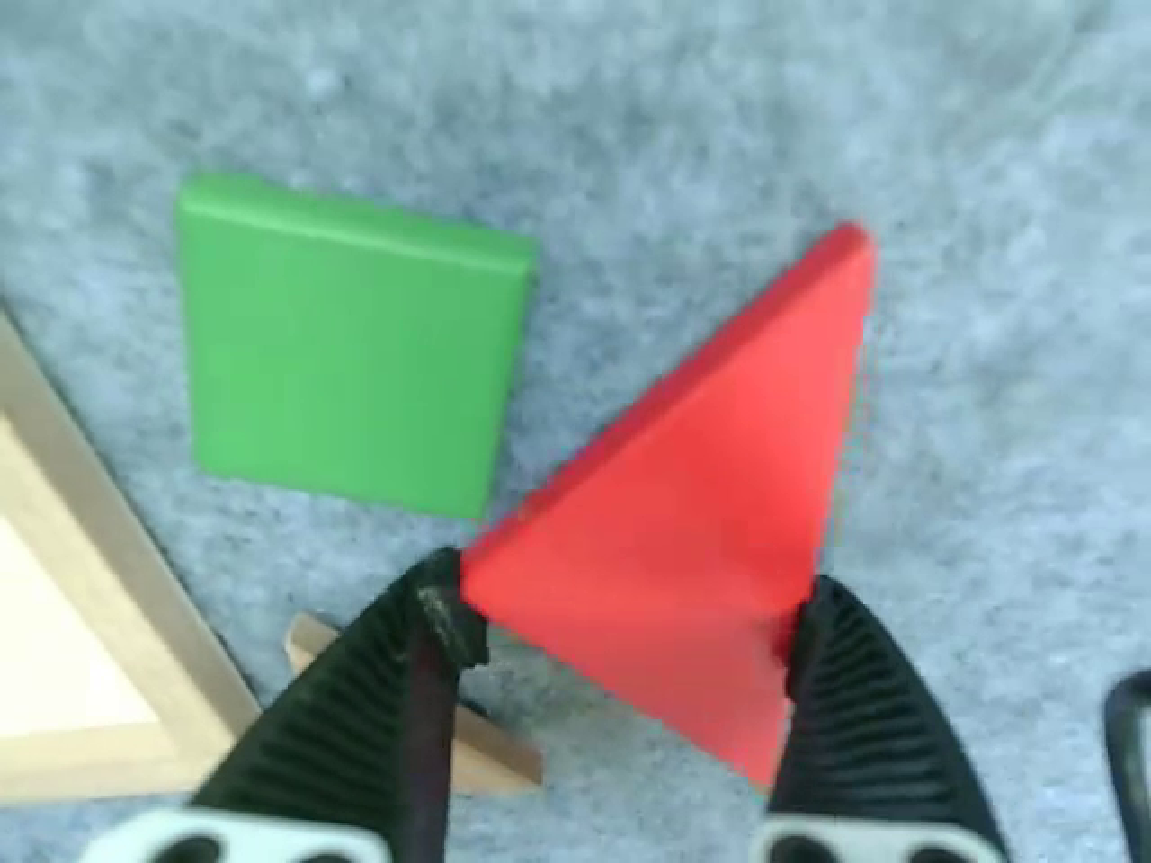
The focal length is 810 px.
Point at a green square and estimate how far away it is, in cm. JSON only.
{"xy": [349, 342], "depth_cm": 8.6}
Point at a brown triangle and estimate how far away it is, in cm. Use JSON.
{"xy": [482, 741], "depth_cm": 13.0}
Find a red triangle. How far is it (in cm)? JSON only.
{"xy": [693, 524], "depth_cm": 10.0}
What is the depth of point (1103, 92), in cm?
8.0
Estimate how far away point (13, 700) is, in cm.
13.3
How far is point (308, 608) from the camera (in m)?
0.123
